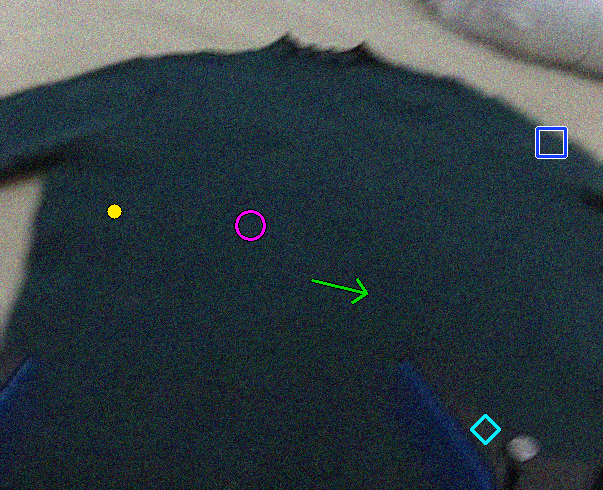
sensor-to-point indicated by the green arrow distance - 22.1 cm.
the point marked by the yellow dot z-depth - 23.3 cm.
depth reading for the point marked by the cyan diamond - 8.1 cm.
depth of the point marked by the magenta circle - 24.5 cm.
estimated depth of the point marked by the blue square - 41.8 cm.
